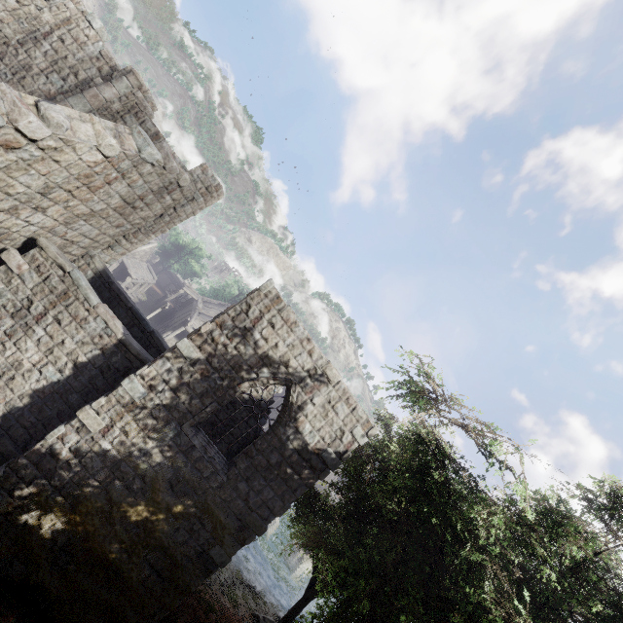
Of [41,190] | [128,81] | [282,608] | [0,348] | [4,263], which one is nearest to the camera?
[41,190]

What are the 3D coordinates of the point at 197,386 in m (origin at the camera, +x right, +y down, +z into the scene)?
(-3.31, 2.18, 9.01)

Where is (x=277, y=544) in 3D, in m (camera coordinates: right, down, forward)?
(-3.31, 22.94, 30.66)

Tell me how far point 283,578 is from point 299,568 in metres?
2.77

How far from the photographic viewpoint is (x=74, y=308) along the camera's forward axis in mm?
9445

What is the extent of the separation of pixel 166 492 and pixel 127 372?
3739mm

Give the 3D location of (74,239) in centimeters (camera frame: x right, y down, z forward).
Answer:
(-844, -255, 1109)

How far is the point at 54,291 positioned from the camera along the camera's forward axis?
9336 mm

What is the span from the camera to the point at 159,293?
5372 centimetres

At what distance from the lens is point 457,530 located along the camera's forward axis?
6.46 m

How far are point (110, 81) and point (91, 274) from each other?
8096mm

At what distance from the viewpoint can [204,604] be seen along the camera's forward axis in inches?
525

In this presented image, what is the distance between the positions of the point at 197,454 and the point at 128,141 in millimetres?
9207

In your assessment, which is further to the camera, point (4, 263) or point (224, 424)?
point (224, 424)

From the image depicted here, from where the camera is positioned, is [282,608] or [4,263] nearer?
[4,263]

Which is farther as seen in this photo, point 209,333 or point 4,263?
point 4,263

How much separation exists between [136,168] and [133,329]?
624 cm

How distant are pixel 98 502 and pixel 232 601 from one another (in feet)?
38.0

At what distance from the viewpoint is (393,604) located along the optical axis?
24.4 ft

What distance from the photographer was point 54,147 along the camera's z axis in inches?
283

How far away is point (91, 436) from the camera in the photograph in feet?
27.5

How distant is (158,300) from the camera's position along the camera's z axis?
46.2m

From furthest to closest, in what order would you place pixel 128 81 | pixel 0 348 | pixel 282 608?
pixel 282 608
pixel 128 81
pixel 0 348
